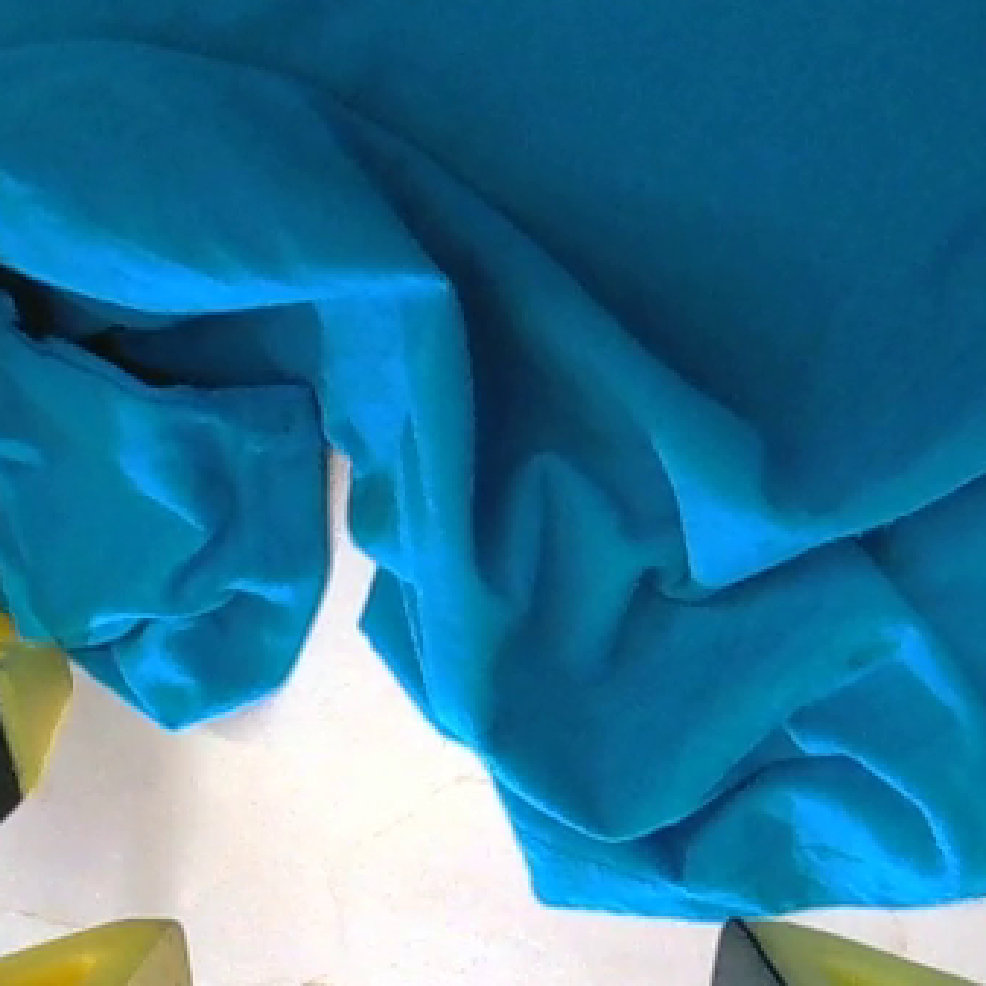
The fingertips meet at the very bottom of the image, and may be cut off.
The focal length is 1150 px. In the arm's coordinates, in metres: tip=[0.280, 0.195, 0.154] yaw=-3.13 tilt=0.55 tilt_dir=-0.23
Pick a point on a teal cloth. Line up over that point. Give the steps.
Teal cloth: pixel (818, 290)
Spot straight below the gripper: (826, 562)
Gap right in the image ≈ -0.010 m
Gap up in the image ≈ 0.042 m
Image right, in the arm's axes = (cos(yaw), sin(yaw)) = (cos(-3.13), sin(-3.13)) = (-1.000, -0.012)
Image up, in the arm's axes = (-sin(yaw), cos(yaw)) = (0.012, -1.000)
Move = gap right × image right + gap up × image up = -0.010 × (-1.000, -0.012) + 0.042 × (0.012, -1.000) = (0.011, -0.042) m
Target = tip + move = (0.280, 0.195) + (0.011, -0.042) = (0.291, 0.153) m
Length of the move = √(0.011² + (-0.042)²) = 0.043 m
Lined up to begin with (within 0.02 m)? 0.043 ≥ 0.02, so no
